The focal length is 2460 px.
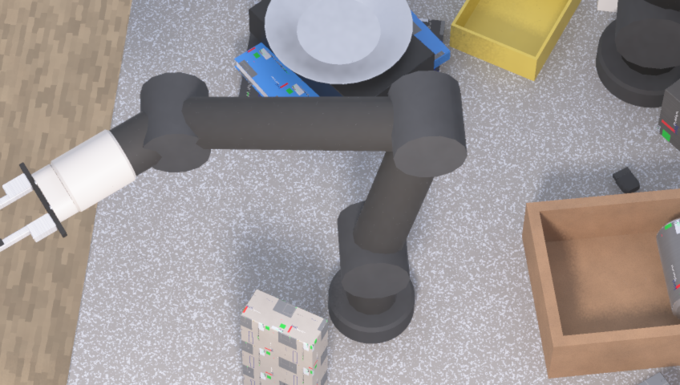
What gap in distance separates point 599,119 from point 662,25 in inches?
6.90

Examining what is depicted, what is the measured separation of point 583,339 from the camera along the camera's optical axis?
9.331ft

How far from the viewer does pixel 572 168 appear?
3066 mm

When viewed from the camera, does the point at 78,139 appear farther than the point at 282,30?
Yes

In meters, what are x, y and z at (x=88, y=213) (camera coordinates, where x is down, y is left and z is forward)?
(0.034, 0.404, 3.944)

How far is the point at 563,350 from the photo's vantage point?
284.9 centimetres

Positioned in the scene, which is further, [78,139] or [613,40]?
[78,139]

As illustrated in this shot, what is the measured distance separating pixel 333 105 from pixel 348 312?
0.337 meters

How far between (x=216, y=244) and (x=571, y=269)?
43.3cm

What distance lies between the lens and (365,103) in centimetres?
265.0

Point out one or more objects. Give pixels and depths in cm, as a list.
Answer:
- plate [338,37]: 307.4 cm

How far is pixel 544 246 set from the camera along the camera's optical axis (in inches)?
114.70

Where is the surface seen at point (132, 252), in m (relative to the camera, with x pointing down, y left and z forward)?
(0.073, 0.253, 2.992)

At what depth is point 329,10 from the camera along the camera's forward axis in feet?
10.158

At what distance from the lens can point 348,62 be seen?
305.3 centimetres

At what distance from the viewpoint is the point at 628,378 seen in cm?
290.2

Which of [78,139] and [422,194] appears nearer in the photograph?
[422,194]

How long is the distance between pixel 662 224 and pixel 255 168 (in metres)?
0.508
